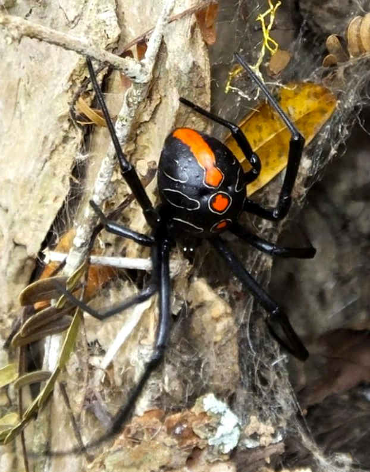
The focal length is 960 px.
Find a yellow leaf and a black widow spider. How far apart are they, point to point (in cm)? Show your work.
Yellow leaf: at (275, 130), depth ≈ 9.8 cm
Black widow spider: at (196, 220), depth ≈ 9.6 cm
Gap across the image ≈ 1.2 cm
Depth gap = 9.8 − 9.6 = 0.2 cm
Total distance = √(gap across the image² + depth gap²) = √(1.2² + 0.2²) = 1.2 cm
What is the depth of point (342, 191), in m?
0.11
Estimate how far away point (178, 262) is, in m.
0.10
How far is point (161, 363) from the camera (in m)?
0.10
